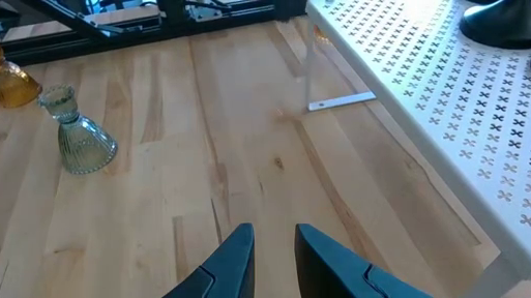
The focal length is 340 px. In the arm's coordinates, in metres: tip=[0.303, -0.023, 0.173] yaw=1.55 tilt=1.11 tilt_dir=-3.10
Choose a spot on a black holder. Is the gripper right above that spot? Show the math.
Black holder: at (507, 25)
Going straight down, the gripper lands: below the picture
Offset right in the picture ~ 0.192 m
Offset up in the picture ~ 0.214 m
Picture right, in the arm's axes = (cos(yaw), sin(yaw)) = (cos(1.55), sin(1.55)) = (0.021, 1.000)
Picture up, in the arm's axes = (-sin(yaw), cos(yaw)) = (-1.000, 0.021)
Move = offset right * picture right + offset up * picture up = 0.192 * (0.021, 1.000) + 0.214 * (-1.000, 0.021) = (-0.210, 0.196) m
New position = tip + move = (0.303, -0.023) + (-0.210, 0.196) = (0.093, 0.173) m
Length of the move = sqrt((-0.210)**2 + 0.196**2) = 0.287 m
Lined up (within 0.02 m)? 0.287 >= 0.02, so no
